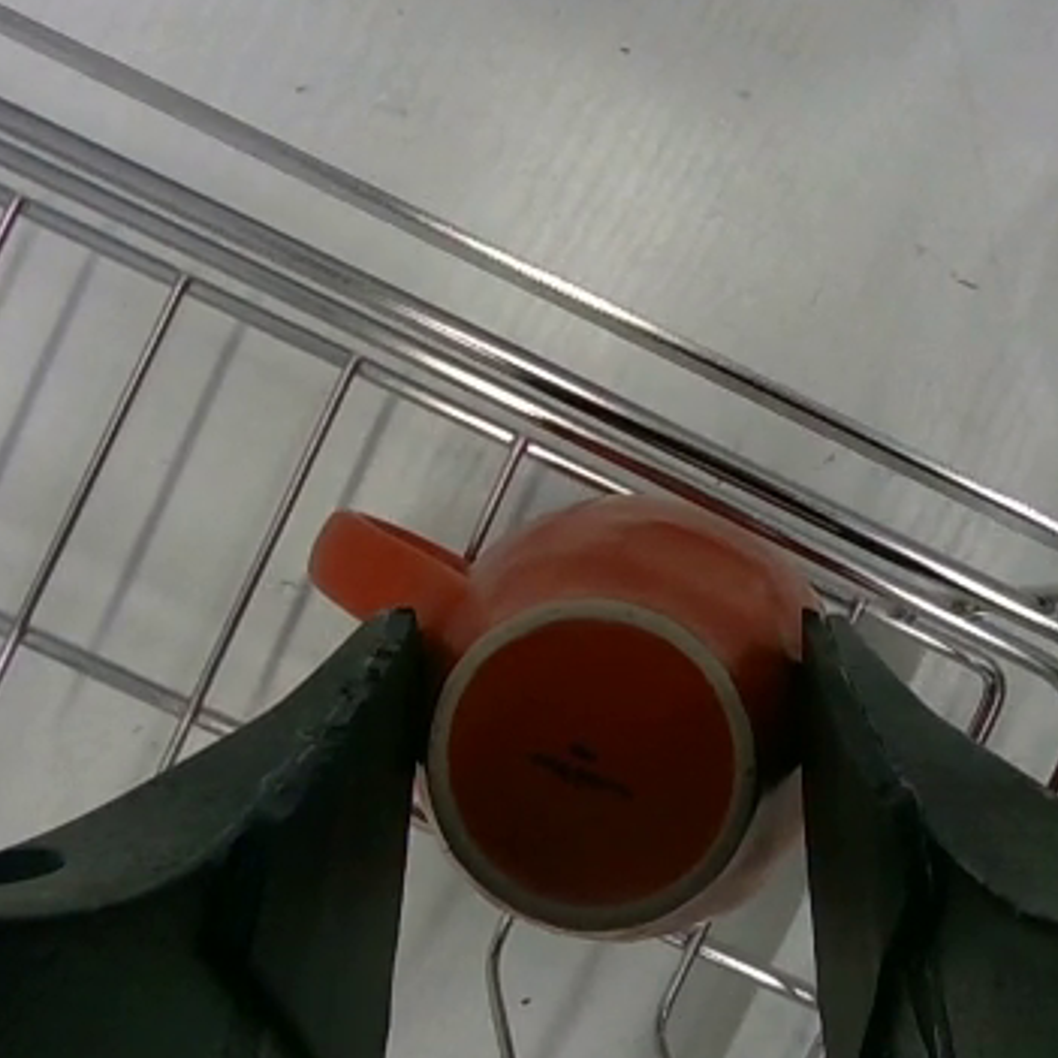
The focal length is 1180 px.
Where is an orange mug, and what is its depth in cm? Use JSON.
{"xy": [613, 743], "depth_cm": 12.8}
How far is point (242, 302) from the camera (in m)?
0.211
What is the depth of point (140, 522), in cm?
21.1
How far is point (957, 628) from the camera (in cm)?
21.6
